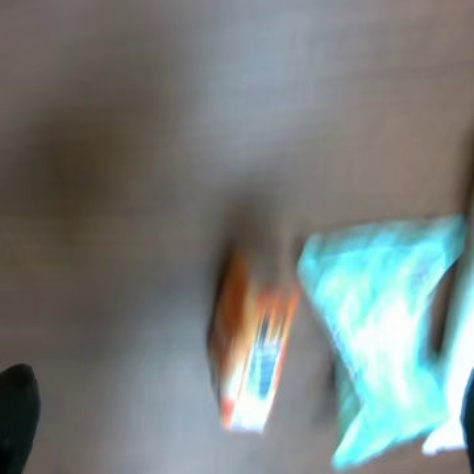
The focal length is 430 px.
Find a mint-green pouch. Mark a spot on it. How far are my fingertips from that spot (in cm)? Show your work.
Where the fingertips would meet: at (240, 390), depth: about 9.5 cm
Mint-green pouch: at (371, 267), depth: about 20.9 cm
Forward = object depth - fingertip depth = 20.9 - 9.5 = 11.4 cm
Right of the fingertips: about 6.3 cm
Down from the fingertips: about -1.9 cm
Total distance = sqrt(forward^2 + right^2 + down^2) = sqrt(11.4^2 + 6.3^2 + (-1.9)^2) = 13.2 cm
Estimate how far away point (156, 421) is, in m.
0.25
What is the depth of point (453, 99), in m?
0.21
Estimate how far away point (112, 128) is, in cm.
19.4
